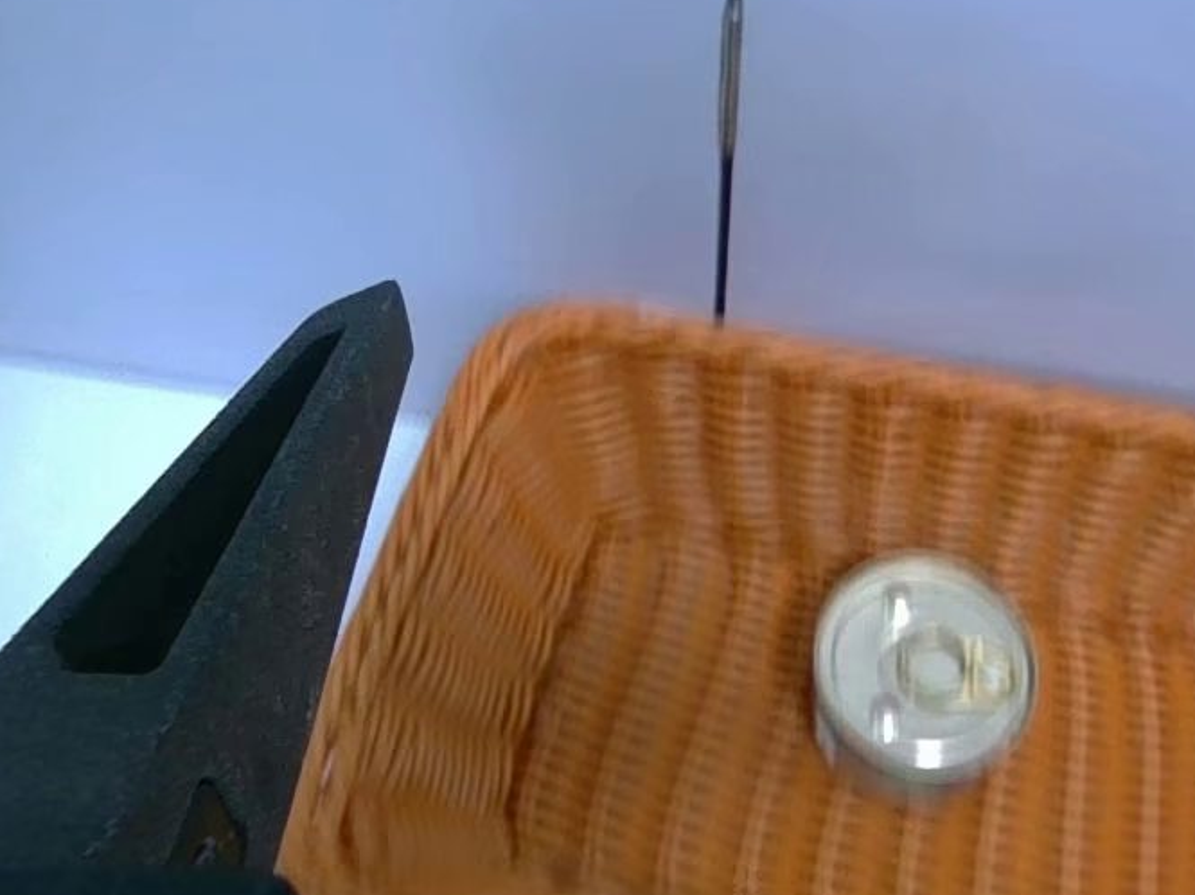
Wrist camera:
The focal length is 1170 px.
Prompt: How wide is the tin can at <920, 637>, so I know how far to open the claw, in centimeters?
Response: About 6.5 cm, judging by the image.

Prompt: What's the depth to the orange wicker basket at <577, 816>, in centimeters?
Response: 35.1 cm from the camera.

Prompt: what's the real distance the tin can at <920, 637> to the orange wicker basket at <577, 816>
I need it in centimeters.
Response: It comes to 11.7 cm.

